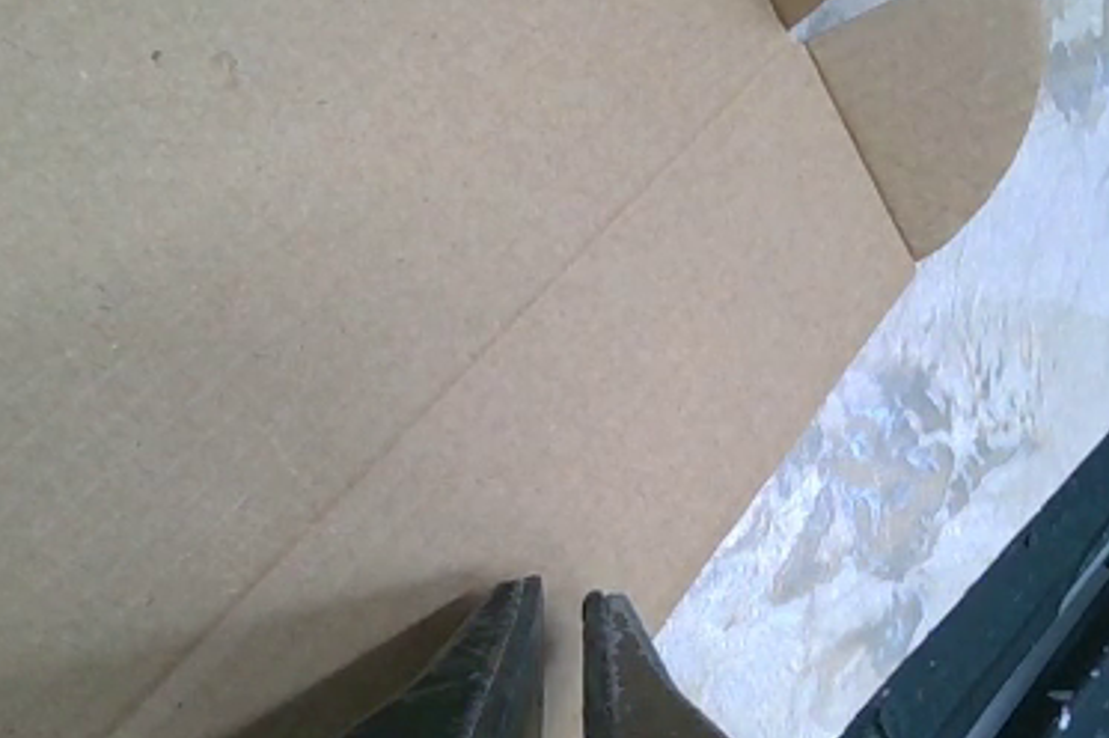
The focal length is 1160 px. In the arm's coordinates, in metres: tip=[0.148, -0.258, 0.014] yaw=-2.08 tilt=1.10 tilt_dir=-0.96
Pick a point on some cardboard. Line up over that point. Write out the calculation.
Cardboard: pixel (266, 191)
Spot straight below the gripper: (561, 617)
Error right in the image ~ -0.039 m
Error up in the image ~ 0.049 m
Image right, in the arm's axes = (cos(yaw), sin(yaw)) = (cos(-2.08), sin(-2.08)) = (-0.487, -0.873)
Image up, in the arm's axes = (-sin(yaw), cos(yaw)) = (0.873, -0.487)
Move = error right * image right + error up * image up = -0.039 * (-0.487, -0.873) + 0.049 * (0.873, -0.487) = (0.062, 0.010) m
New position = tip + move = (0.148, -0.258) + (0.062, 0.010) = (0.210, -0.248) m
Length of the move = sqrt(0.062**2 + 0.010**2) = 0.063 m
Lined up before the move (within 0.02 m)? 0.063 >= 0.02, so no
